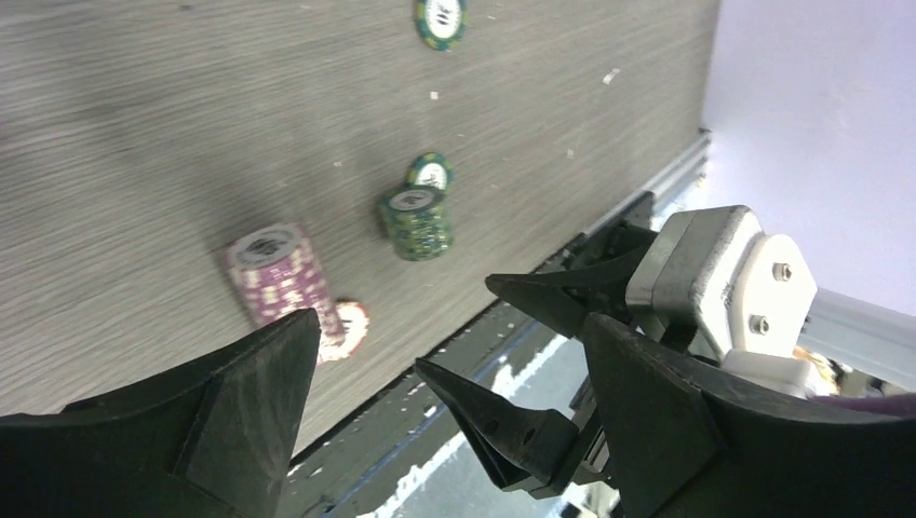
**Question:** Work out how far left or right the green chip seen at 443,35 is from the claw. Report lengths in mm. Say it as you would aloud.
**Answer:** Five millimetres to the left.

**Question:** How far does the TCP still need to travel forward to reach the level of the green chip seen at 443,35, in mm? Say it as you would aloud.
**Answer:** Two hundred six millimetres.

